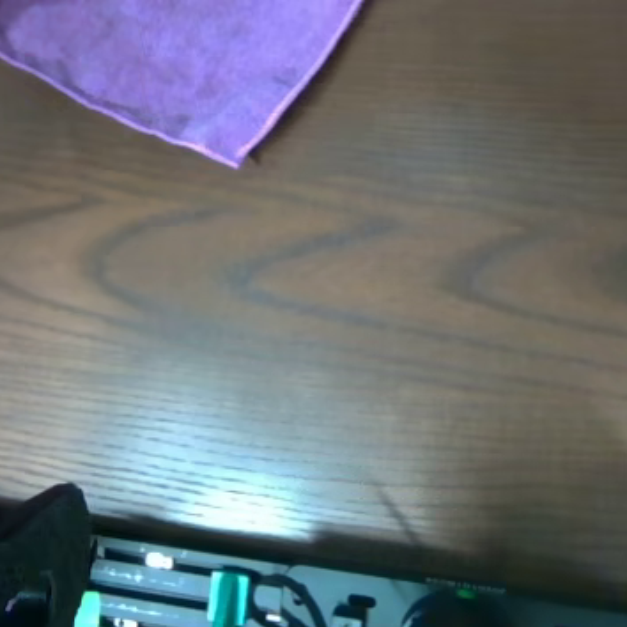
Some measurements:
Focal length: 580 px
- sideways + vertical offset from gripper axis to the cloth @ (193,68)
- Go 110 millimetres left and 63 millimetres up.
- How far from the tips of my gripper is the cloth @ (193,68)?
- The gap is 357 millimetres.
